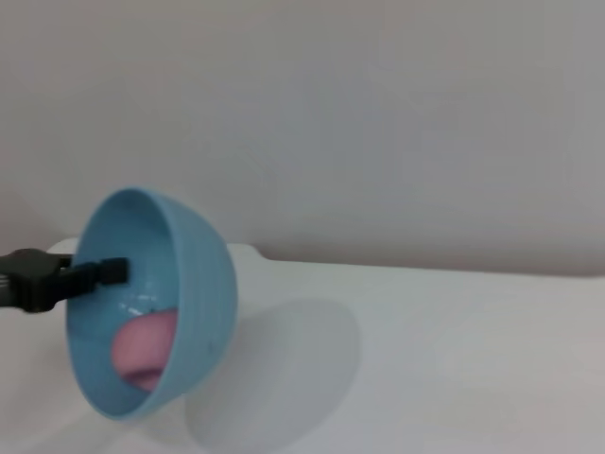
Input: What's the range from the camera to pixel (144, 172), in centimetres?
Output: 65.7 centimetres
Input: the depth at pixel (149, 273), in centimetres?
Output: 48.1 centimetres
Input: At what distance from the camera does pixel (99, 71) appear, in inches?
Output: 22.8 inches
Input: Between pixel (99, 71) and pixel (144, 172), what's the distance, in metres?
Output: 0.124 metres
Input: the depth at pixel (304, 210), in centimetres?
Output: 59.5 centimetres
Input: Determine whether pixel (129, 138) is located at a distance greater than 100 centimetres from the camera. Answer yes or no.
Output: no
